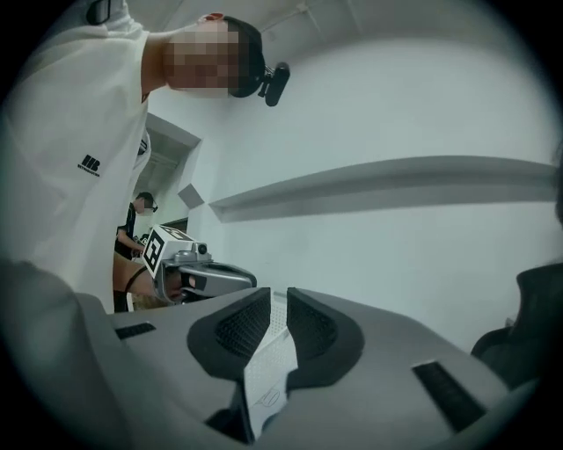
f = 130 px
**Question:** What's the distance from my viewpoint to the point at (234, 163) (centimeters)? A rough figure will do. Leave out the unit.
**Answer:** 97

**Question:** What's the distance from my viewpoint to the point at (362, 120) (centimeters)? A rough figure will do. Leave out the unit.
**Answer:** 47

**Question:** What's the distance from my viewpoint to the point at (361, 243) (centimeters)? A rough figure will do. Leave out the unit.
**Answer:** 56

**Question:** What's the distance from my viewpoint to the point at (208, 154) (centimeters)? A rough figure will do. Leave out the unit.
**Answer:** 111

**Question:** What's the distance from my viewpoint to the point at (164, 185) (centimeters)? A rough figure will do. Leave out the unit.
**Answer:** 314

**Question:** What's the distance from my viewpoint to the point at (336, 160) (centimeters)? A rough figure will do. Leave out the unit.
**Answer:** 52

